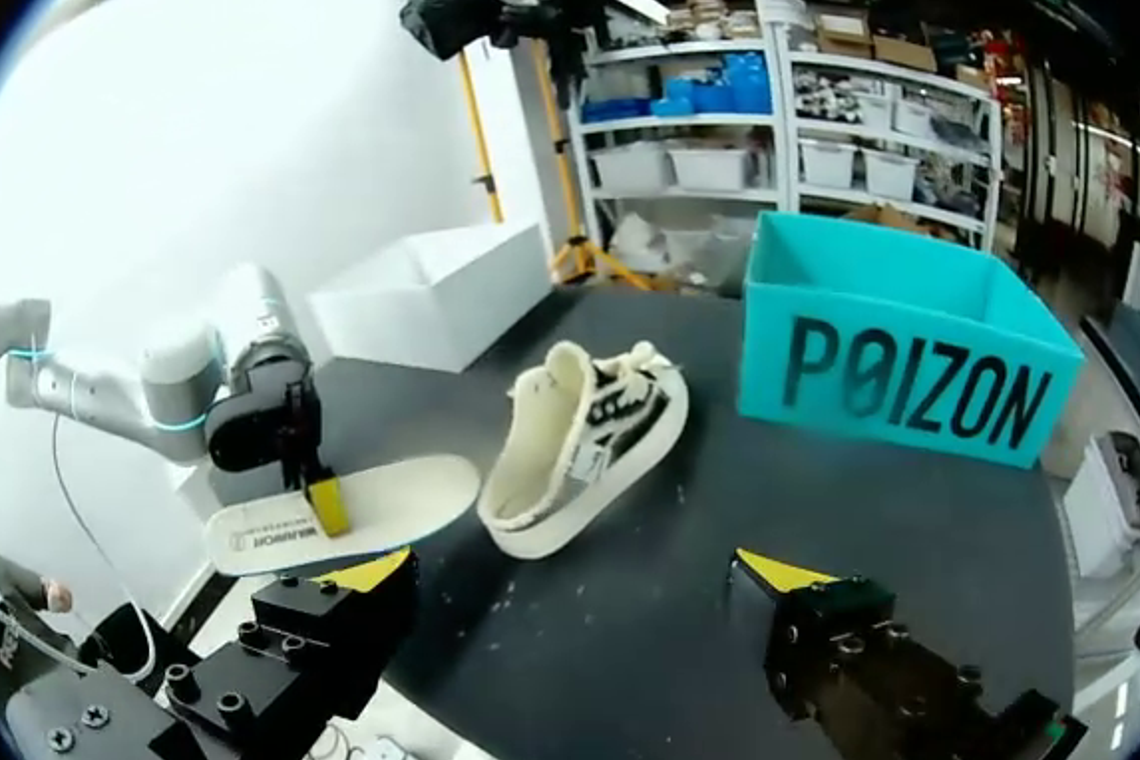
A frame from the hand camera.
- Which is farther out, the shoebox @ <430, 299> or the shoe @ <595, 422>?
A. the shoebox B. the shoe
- A. the shoebox
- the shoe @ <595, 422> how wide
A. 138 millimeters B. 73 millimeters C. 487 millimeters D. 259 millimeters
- A. 138 millimeters
